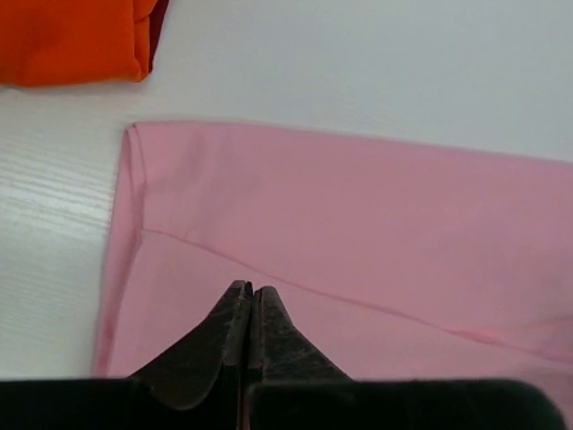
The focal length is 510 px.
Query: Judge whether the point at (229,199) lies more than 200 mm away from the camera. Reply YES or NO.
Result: YES
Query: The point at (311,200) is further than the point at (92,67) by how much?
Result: 58 mm
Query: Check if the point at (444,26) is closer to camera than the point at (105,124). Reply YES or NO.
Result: NO
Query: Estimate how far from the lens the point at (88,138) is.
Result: 301 mm
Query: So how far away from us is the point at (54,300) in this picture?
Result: 291 mm
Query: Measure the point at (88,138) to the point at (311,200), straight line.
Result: 146 mm
